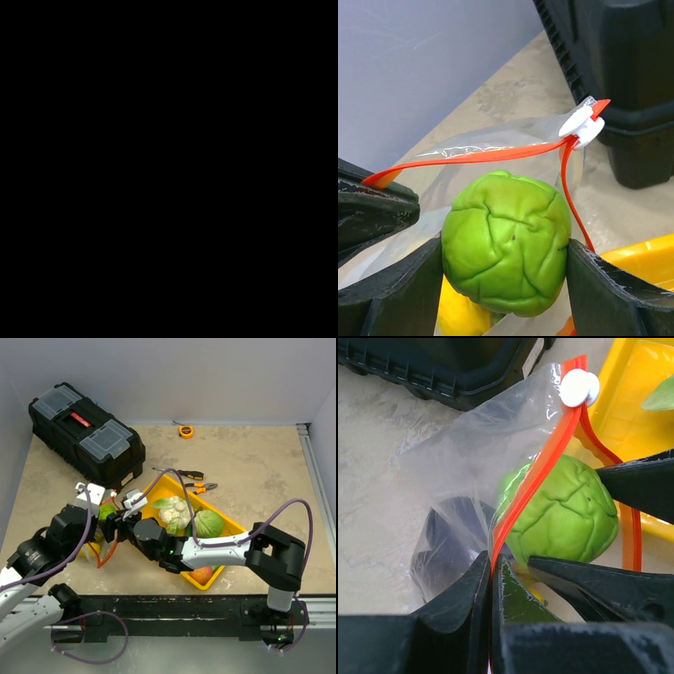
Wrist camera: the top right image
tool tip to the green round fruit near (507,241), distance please 23mm
